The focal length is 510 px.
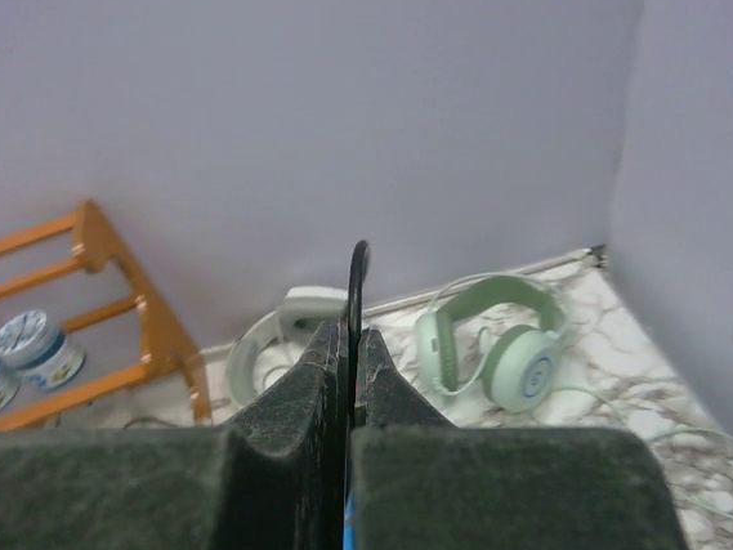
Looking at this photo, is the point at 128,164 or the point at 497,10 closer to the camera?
the point at 497,10

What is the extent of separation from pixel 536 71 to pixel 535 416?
406 millimetres

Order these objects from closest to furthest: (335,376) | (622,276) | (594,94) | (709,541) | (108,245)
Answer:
1. (335,376)
2. (709,541)
3. (108,245)
4. (594,94)
5. (622,276)

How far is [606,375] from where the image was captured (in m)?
0.620

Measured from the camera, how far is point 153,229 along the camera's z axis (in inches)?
24.60

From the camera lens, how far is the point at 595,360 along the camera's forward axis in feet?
2.091

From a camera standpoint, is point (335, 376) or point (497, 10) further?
point (497, 10)

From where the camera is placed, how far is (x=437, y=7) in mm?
510

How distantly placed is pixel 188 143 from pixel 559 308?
0.494 m

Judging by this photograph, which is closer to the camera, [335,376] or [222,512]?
[222,512]

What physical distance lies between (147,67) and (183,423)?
455 millimetres

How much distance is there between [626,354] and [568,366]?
75 mm

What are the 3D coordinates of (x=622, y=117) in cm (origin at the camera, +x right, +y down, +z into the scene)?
(32.9, -20.2, 63.5)

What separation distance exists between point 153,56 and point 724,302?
0.652 meters

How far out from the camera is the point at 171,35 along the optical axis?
486 millimetres

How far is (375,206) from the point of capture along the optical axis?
66.1 centimetres

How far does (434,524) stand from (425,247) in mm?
702

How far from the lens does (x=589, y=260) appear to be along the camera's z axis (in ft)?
2.492

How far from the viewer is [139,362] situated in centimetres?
61.0

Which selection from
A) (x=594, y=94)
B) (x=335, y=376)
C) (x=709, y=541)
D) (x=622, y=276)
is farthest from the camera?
(x=622, y=276)

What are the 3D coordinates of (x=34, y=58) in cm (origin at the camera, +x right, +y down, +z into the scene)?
(-31.2, -20.3, 47.8)

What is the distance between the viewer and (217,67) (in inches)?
20.16

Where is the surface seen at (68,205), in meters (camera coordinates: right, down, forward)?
(-0.340, -0.080, 0.582)
